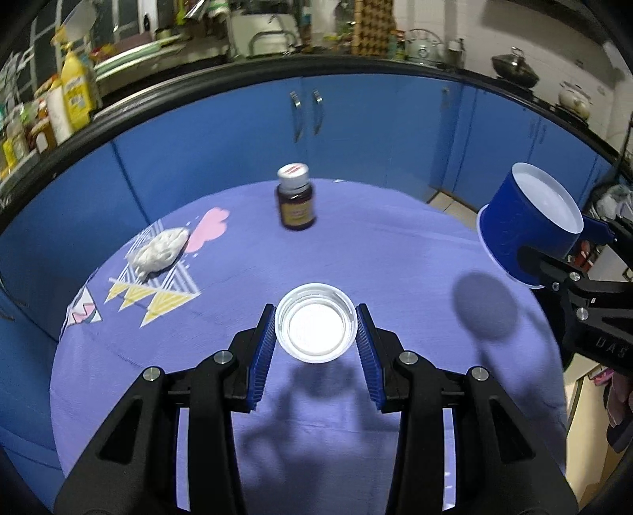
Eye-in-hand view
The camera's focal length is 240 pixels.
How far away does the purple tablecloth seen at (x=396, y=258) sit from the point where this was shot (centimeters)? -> Roughly 25.0 centimeters.
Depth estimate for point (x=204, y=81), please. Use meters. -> Roughly 0.293 meters.
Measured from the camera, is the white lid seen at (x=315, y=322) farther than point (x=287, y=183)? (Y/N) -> N.
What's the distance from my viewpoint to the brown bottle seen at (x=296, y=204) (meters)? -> Roughly 0.255 meters.
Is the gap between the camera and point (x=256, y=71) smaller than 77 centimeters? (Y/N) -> Y.
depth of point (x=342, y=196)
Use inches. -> Roughly 13.0 inches.
